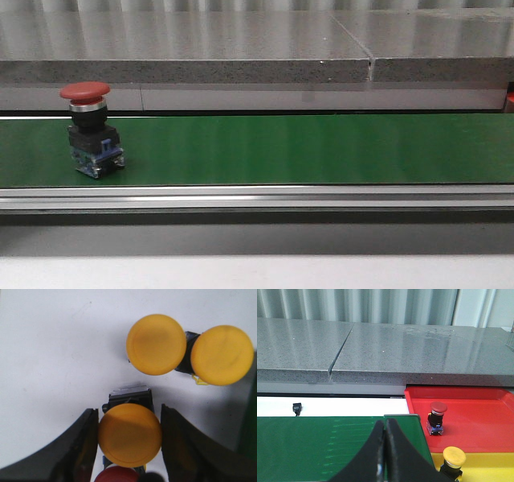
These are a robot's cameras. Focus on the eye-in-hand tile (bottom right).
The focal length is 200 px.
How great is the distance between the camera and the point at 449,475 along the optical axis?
13.56 inches

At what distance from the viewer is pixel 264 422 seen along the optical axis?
39.5 cm

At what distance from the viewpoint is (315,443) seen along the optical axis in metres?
0.355

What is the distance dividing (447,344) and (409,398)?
0.376m

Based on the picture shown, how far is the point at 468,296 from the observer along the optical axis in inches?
41.70

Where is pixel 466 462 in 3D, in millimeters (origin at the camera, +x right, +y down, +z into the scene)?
(165, 164, 401)

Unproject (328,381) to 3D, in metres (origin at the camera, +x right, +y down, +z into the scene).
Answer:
(-0.160, 0.001, 0.568)

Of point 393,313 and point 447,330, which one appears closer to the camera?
point 447,330

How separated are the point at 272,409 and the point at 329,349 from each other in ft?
0.874

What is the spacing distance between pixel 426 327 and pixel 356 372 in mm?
641

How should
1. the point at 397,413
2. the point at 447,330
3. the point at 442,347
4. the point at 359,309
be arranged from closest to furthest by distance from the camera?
1. the point at 397,413
2. the point at 442,347
3. the point at 447,330
4. the point at 359,309

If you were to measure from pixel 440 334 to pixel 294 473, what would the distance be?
0.853m

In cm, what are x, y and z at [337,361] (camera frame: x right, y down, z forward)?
(-14.5, -5.9, 60.9)

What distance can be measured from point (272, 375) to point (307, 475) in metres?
0.355

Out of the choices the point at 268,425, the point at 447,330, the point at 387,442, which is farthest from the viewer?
the point at 447,330

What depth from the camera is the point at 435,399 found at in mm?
616

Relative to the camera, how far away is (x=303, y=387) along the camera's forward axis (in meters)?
0.590

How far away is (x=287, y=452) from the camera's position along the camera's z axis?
0.336 metres

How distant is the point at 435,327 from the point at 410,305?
190mm

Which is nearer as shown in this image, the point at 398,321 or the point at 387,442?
the point at 387,442

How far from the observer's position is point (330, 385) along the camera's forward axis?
593 mm

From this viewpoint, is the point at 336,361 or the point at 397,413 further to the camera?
the point at 336,361

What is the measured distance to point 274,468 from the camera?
0.308m
